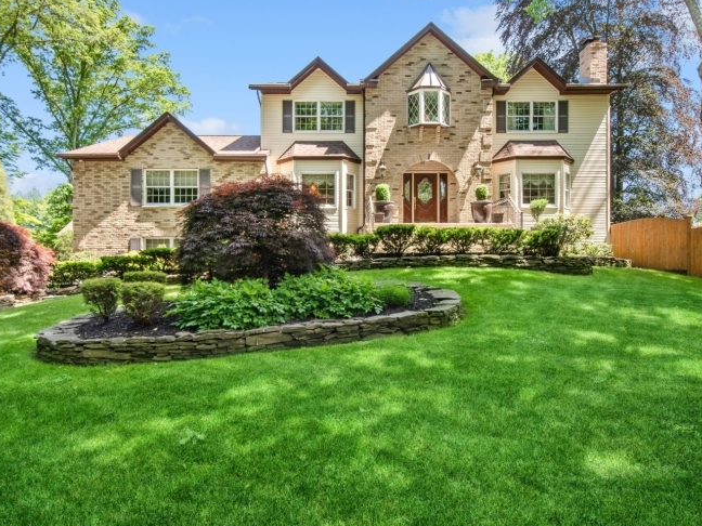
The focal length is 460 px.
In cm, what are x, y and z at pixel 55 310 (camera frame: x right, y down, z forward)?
(-587, 94, 953)

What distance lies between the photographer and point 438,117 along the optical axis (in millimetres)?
16968

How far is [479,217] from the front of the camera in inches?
647

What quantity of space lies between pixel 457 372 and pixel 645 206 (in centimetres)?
2101

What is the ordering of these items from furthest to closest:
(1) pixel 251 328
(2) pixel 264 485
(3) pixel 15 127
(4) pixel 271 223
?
(3) pixel 15 127, (4) pixel 271 223, (1) pixel 251 328, (2) pixel 264 485

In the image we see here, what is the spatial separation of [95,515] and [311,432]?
149cm

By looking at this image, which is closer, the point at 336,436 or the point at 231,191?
the point at 336,436

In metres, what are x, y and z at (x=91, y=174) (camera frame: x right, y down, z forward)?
(-9.65, -3.30, 17.70)

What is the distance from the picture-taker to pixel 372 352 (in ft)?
18.4

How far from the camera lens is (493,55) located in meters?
30.3

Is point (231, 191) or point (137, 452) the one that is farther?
point (231, 191)

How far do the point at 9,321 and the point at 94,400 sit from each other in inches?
221

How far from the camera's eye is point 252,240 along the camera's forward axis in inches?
294

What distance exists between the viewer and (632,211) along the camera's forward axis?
21242 mm

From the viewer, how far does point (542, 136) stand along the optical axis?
1800 cm

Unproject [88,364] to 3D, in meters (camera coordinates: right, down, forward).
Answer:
(-3.12, 1.20, 5.67)

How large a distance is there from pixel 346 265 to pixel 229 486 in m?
9.01

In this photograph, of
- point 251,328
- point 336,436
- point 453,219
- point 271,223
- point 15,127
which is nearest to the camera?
point 336,436

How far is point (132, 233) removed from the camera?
17.6 m

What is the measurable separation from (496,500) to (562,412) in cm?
146

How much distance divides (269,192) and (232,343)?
3.06 meters

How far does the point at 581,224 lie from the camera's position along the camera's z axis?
13687mm
